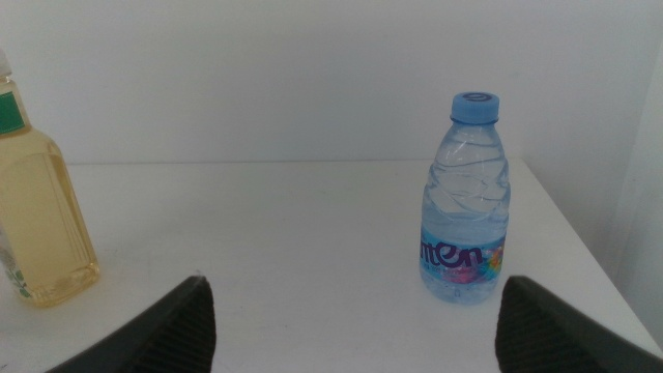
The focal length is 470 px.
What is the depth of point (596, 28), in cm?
54.9
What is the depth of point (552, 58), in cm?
56.7
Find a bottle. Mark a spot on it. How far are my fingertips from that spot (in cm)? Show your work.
Where the fingertips would meet: pixel (357, 310), depth ≈ 11.9 cm
Bottle: pixel (468, 190), depth ≈ 33.2 cm
Forward = object depth - fingertip depth = 33.2 - 11.9 = 21.3 cm
Right of the fingertips ≈ 9.0 cm
Down from the fingertips ≈ -2.8 cm
Distance = sqrt(forward^2 + right^2 + down^2) = sqrt(21.3^2 + 9.0^2 + (-2.8)^2) = 23.3 cm
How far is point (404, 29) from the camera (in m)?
0.560
